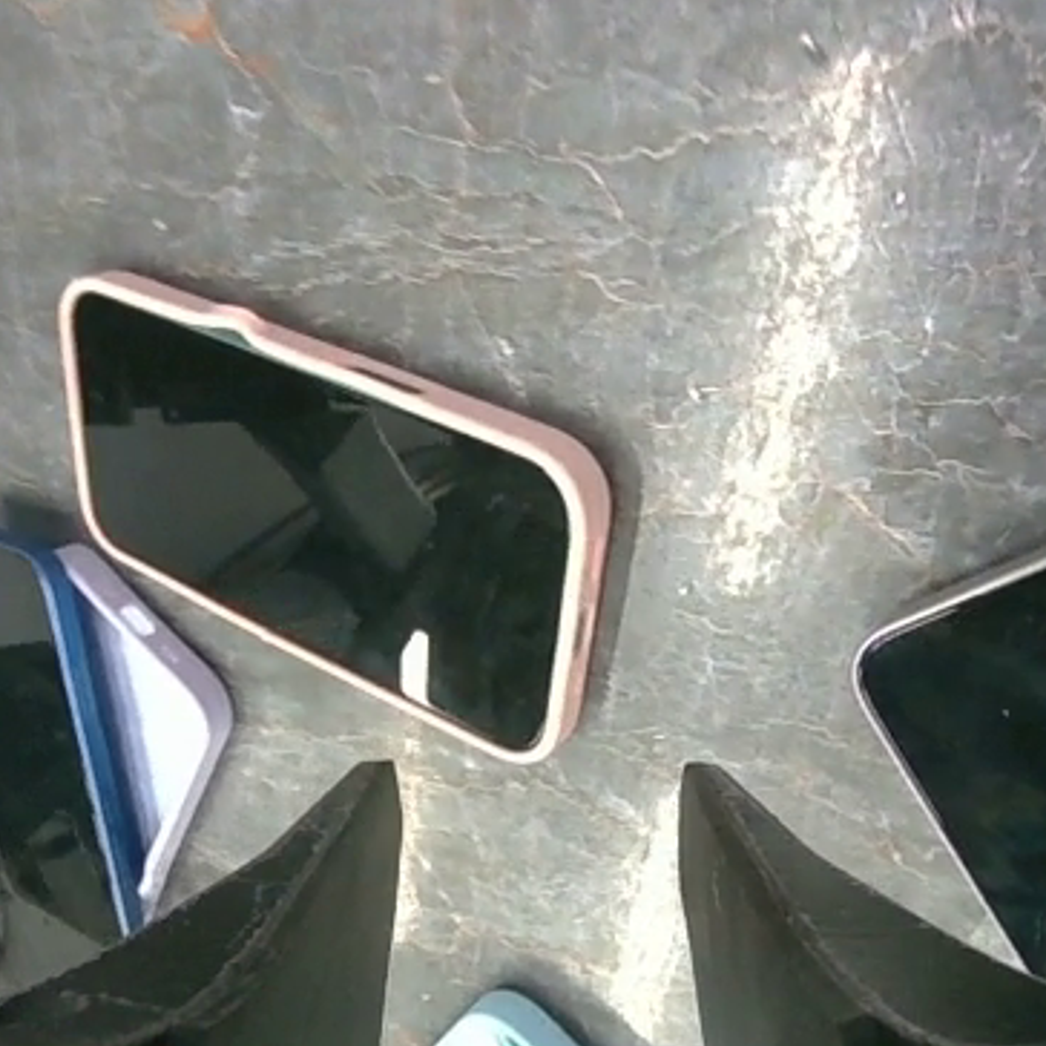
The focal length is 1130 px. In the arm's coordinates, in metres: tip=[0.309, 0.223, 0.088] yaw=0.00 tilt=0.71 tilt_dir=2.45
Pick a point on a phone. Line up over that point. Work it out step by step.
Phone: at (392, 527)
Spot straight below the gripper: (773, 594)
Offset right in the picture ≈ -0.080 m
Offset up in the picture ≈ 0.002 m
Picture right, in the arm's axes = (cos(yaw), sin(yaw)) = (cos(0.00), sin(0.00)) = (1.000, 0.000)
Picture up, in the arm's axes = (-sin(yaw), cos(yaw)) = (0.000, 1.000)
Move = offset right × picture right + offset up × picture up = -0.080 × (1.000, 0.000) + 0.002 × (0.000, 1.000) = (-0.080, 0.002) m
Goal = tip + move = (0.309, 0.223) + (-0.080, 0.002) = (0.229, 0.225) m
Length of the move = √((-0.080)² + 0.002²) = 0.080 m
Lined up before the move (within 0.02 m)? 0.080 ≥ 0.02, so no
